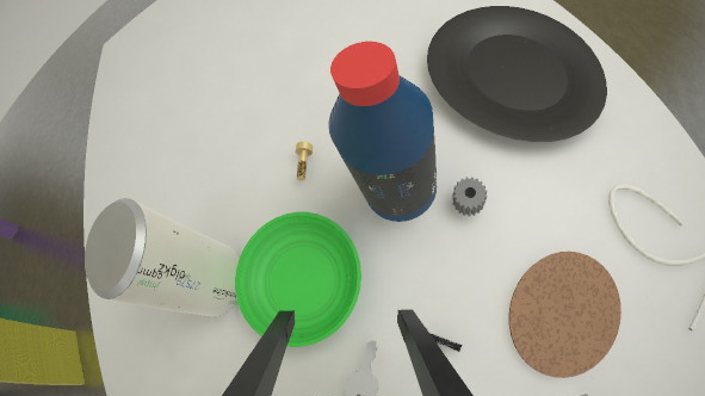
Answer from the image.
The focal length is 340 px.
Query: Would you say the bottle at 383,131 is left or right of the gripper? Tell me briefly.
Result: From what I can see, right.
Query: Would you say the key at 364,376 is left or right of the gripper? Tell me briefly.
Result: From what I can see, right.
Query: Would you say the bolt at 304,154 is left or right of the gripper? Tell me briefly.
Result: From what I can see, left.
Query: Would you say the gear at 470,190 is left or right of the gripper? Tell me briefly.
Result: From what I can see, right.
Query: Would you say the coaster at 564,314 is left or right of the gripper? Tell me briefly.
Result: From what I can see, right.
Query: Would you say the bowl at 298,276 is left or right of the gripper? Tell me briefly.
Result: From what I can see, left.
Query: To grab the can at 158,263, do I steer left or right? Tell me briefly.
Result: That's left.
